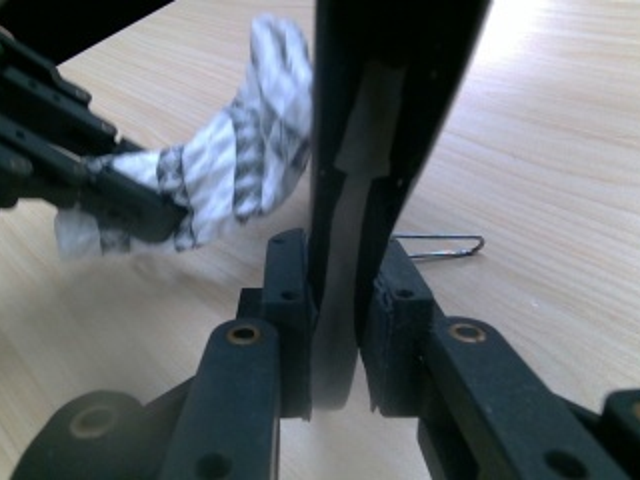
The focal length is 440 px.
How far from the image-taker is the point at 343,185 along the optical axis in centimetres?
6.5

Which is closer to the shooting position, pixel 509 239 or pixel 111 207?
pixel 111 207

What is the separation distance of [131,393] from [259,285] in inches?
3.10

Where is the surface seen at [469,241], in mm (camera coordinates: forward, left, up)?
(227, -75, -1)

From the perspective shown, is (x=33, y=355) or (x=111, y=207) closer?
(x=111, y=207)

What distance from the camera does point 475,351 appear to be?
0.224ft

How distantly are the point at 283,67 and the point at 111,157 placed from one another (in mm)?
87

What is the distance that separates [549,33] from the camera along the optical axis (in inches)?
13.52

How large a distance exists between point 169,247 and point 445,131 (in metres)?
0.19

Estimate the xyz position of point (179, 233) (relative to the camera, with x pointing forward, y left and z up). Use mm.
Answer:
(192, 64, 3)

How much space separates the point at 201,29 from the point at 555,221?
1.293 feet

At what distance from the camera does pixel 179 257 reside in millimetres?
245

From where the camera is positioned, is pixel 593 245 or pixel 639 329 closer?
pixel 639 329

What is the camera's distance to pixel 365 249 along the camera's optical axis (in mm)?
74

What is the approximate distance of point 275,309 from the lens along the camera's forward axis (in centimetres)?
7.6

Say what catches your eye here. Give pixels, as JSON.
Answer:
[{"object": "wire clip", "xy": [439, 247]}]

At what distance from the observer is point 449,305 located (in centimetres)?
20.4

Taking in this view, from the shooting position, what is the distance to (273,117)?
17.9 cm
